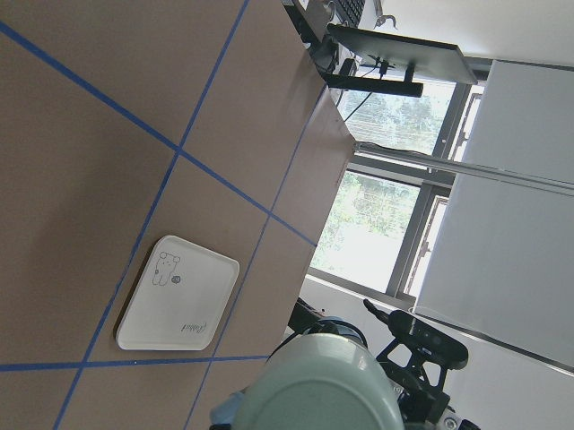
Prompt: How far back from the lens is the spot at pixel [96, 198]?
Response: 63 centimetres

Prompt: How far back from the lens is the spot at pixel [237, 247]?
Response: 101 centimetres

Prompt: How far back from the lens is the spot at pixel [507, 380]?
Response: 213 centimetres

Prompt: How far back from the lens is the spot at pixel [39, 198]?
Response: 55 centimetres

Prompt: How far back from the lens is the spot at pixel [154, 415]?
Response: 90 centimetres

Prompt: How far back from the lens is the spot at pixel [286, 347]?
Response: 20 centimetres

